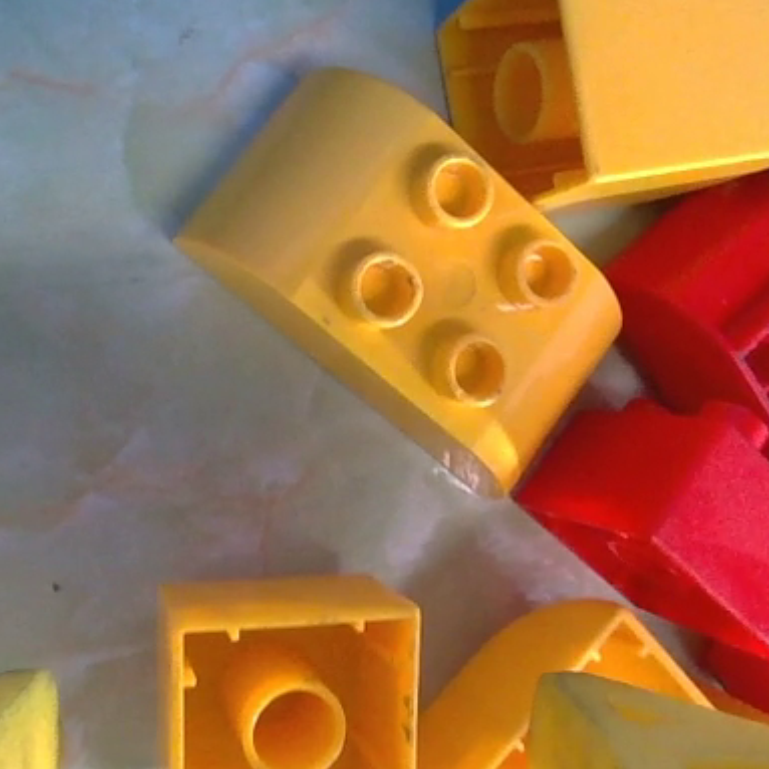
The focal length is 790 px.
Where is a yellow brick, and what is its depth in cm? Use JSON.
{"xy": [358, 223], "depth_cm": 10.0}
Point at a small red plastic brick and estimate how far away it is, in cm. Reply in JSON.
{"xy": [667, 500], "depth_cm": 10.1}
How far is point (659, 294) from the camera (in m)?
0.115
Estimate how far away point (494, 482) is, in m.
0.114
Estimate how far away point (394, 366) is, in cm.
10.2
